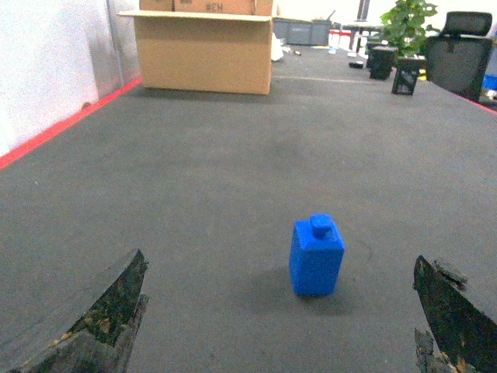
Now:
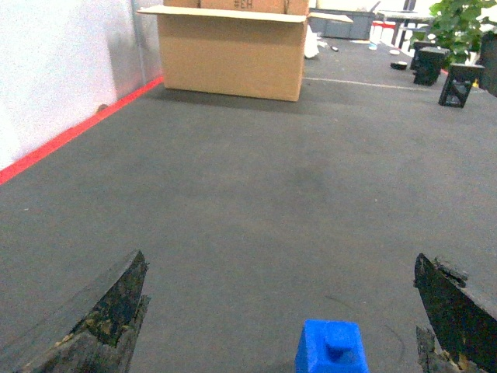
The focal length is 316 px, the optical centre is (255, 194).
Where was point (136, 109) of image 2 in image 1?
[119, 105]
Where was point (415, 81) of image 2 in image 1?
[370, 77]
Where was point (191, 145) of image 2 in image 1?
[177, 130]
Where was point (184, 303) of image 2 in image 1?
[193, 236]
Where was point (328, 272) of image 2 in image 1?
[309, 210]
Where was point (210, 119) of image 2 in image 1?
[190, 110]
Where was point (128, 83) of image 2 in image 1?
[108, 84]
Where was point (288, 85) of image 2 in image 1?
[259, 79]
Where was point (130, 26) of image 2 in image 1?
[107, 32]
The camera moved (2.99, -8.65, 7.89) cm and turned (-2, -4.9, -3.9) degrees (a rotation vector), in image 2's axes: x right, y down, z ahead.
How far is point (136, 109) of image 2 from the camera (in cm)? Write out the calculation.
Same point in image 1: (119, 105)
Lens distortion: small
Corrected for the turn = (119, 105) rotated by (2, 4.9, 3.9) degrees = (155, 88)
Shift in y = 88 - 109 = -21 px
Pixels from centre = 88 - 194 = -106 px
Depth = (focal length * move down - pixels from centre * move ahead) / shift = (316 * (-8.65) - (-106) * 7.89) / (-21) = (-2733.4 - (-836.34)) / (-21) = -1897.06 / (-21) = 90.3 cm
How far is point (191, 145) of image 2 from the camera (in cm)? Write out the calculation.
Same point in image 1: (177, 130)
Lens distortion: small
Corrected for the turn = (177, 130) rotated by (2, 4.9, 3.9) degrees = (209, 115)
Shift in y = 115 - 145 = -30 px
Pixels from centre = 115 - 194 = -79 px
Depth = (focal length * move down - pixels from centre * move ahead) / shift = (316 * (-8.65) - (-79) * 7.89) / (-30) = (-2733.4 - (-623.31)) / (-30) = -2110.09 / (-30) = 70.3 cm
